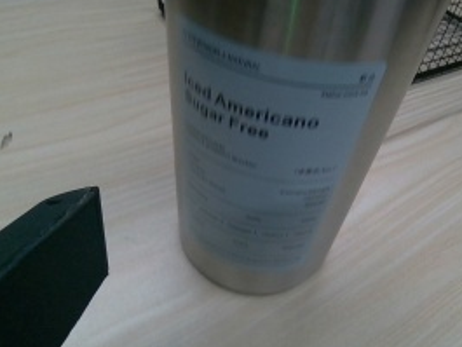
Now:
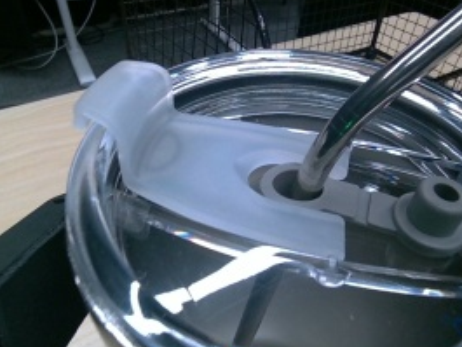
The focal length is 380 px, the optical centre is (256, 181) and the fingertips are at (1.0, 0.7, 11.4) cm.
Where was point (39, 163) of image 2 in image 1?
[69, 38]
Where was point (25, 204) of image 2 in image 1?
[58, 67]
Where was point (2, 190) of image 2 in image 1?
[36, 56]
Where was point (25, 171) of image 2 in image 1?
[56, 44]
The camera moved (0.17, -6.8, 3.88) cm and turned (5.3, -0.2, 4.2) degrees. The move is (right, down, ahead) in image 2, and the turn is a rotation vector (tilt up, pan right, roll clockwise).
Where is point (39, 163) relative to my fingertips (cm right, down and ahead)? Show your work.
Match in image 1: (69, 38)
Lens distortion: small
Without the rotation = (69, 38) rotated by (-5.3, 0.2, -4.2) degrees = (67, 90)
Disparity in y = 90 - 163 = -73 px
Pixels from centre = 90 - 181 = -91 px
Depth = (focal length · move down - pixels from centre · move ahead) / disparity = (380 · (-6.8) - (-91) · 3.88) / (-73) = (-2584 - (-353.08)) / (-73) = -2230.92 / (-73) = 30.6 cm
Right of the camera ≈ -17.7 cm
Down from the camera ≈ -1.5 cm
Offset = (right, down, depth) - fingertips = (-17.7, -1.5, 30.6) - (1.0, 0.7, 11.4) = (-18.7, -2.2, 19.2) cm
Would closing now pinch that exact spot? no
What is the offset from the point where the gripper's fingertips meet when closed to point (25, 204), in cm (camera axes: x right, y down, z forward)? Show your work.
Match in image 1: (58, 67)
Lens distortion: small
Without the rotation = (58, 67) rotated by (-5.3, 0.2, -4.2) degrees = (57, 119)
Disparity in y = 119 - 204 = -85 px
Pixels from centre = 119 - 181 = -62 px
Depth = (focal length · move down - pixels from centre · move ahead) / disparity = (380 · (-6.8) - (-62) · 3.88) / (-85) = (-2584 - (-240.56)) / (-85) = -2343.44 / (-85) = 27.6 cm
Right of the camera ≈ -17.0 cm
Down from the camera ≈ 1.7 cm
Offset = (right, down, depth) - fingertips = (-17.0, 1.7, 27.6) - (1.0, 0.7, 11.4) = (-18.0, 1.0, 16.2) cm
Would closing now pinch that exact spot? no
